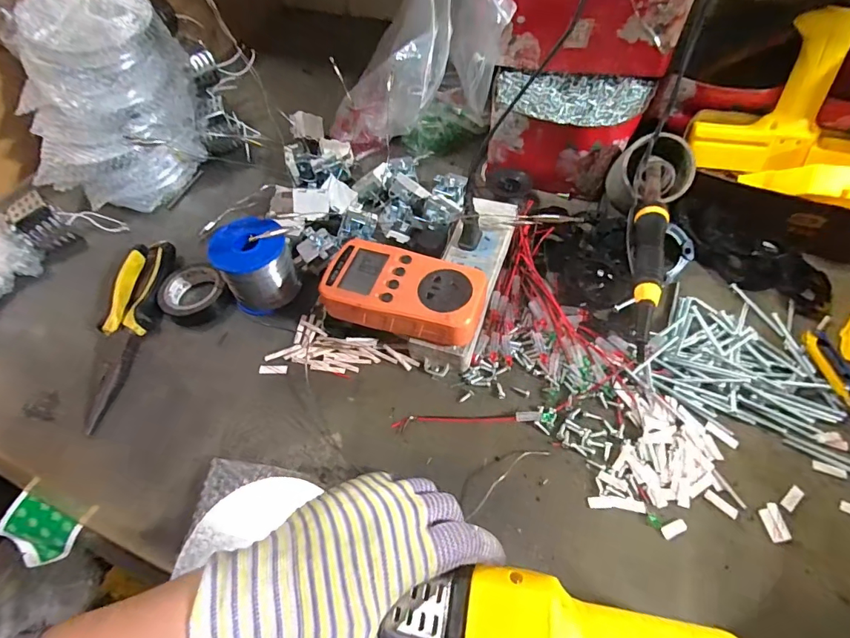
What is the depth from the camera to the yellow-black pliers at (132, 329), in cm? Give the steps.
Edge pixels: (150, 246), (94, 434)
Physical size across the view ≈ 17.8 cm
Size in the image = sqrt((150 - 94)^2 + (434 - 246)^2) = 196 px
Focal length ≈ 450 px
Distance = focal length * physical size / size in the image = 450 * 17.8 / 196 = 40.9 cm
